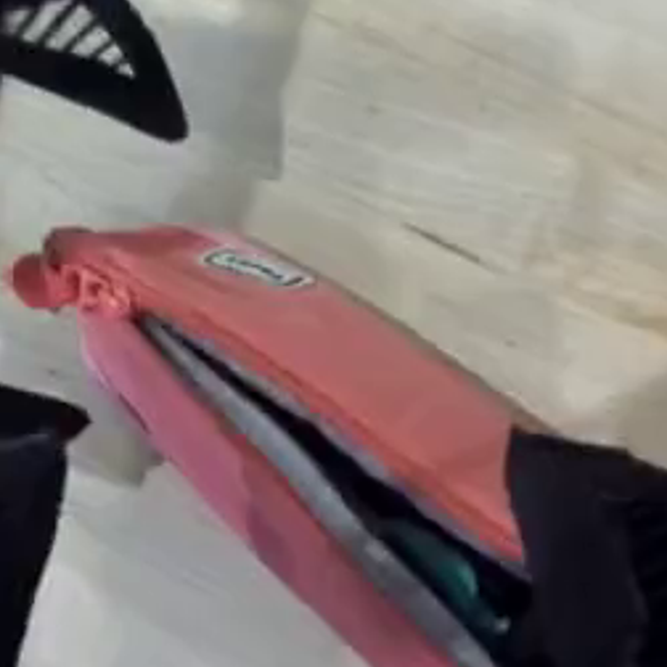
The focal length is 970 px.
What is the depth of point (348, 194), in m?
0.36
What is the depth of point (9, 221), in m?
0.41
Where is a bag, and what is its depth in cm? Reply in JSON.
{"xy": [329, 430], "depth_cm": 26.4}
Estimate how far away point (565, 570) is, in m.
0.16
